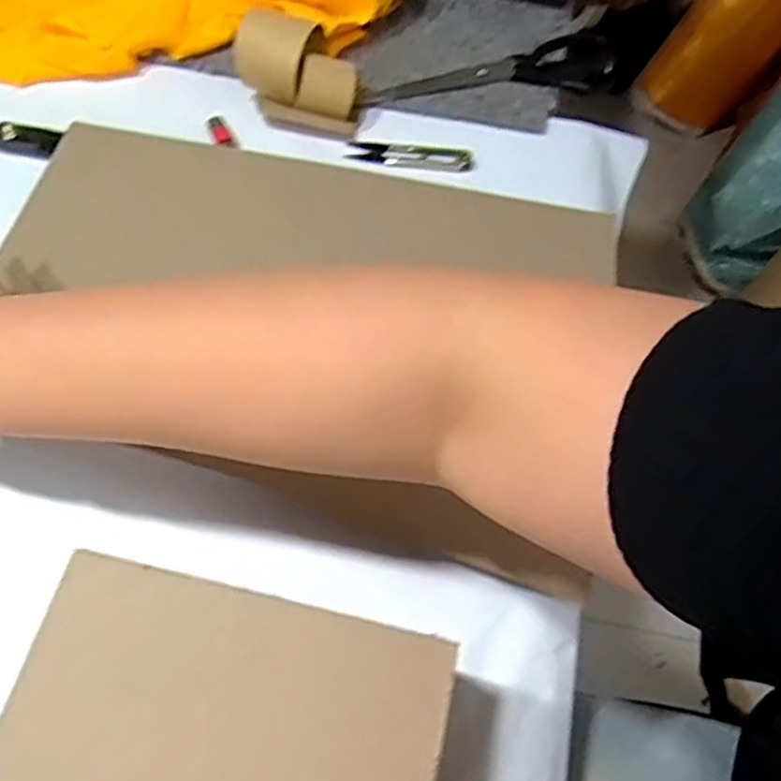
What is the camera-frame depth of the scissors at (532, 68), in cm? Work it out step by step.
Edge pixels: (357, 106), (606, 41)
True size parallel to the image plane ≈ 22.4 cm
Size in pixels = √((606 - 357)² + (106 - 41)²) = 257 px
Focal length ≈ 670 px
Distance from the camera = focal length × true size / size in pixels = 670 × 22.4 / 257 = 58.4 cm
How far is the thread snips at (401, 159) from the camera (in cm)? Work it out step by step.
Edge pixels: (348, 151), (474, 163)
True size parallel to the image plane ≈ 10.4 cm
Size in pixels = √((474 - 348)² + (163 - 151)²) = 127 px
Distance from the camera = focal length × true size / size in pixels = 670 × 10.4 / 127 = 54.9 cm
